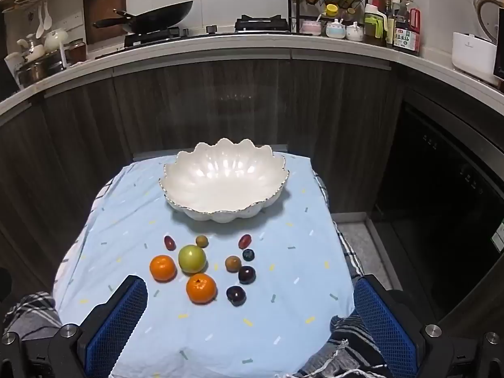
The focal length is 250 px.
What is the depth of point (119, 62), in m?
0.64
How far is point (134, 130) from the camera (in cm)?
82.4
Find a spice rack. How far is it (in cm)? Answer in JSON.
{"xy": [328, 1], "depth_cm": 84.7}
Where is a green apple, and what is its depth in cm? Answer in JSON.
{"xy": [191, 258], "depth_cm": 40.2}
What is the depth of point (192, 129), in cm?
83.7
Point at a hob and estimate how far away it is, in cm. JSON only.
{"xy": [155, 37], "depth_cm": 78.5}
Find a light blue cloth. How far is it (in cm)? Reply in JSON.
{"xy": [279, 313], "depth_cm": 35.6}
